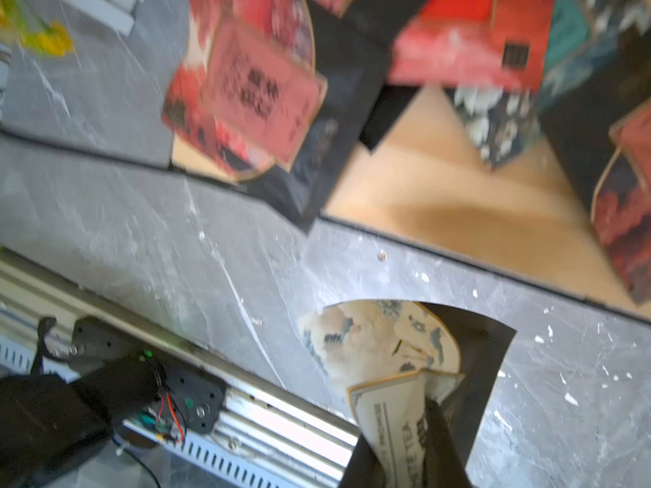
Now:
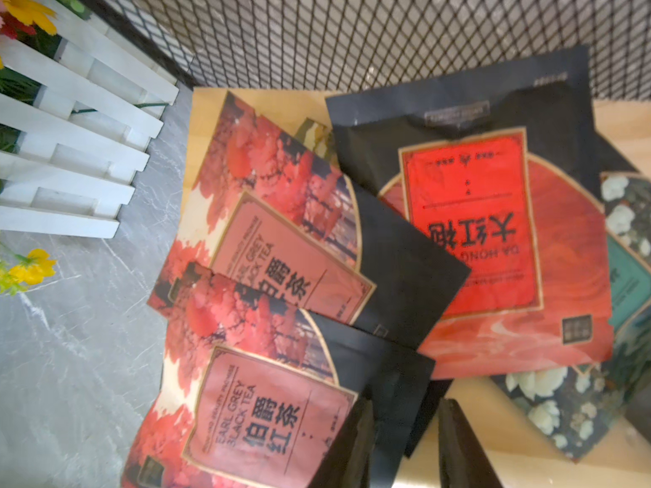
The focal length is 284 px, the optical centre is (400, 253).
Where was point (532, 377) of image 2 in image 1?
[475, 95]
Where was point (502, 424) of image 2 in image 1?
[444, 139]
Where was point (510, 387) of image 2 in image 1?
[456, 102]
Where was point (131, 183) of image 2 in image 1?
out of view
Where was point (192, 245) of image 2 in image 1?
out of view
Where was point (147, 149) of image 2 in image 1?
out of view
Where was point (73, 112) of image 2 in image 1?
out of view
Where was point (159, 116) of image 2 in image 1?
out of view
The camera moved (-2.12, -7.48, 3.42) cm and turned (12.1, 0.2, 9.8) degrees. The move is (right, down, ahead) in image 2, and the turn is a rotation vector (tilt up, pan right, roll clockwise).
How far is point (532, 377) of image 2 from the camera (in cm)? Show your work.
In image 1: (475, 95)
Lens distortion: small, but non-square pixels can throw off triangulation
Depth by eye ≈ 8.8 cm
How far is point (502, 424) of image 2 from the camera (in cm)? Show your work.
In image 1: (444, 139)
Lens distortion: small, but non-square pixels can throw off triangulation
Depth by eye ≈ 9.4 cm
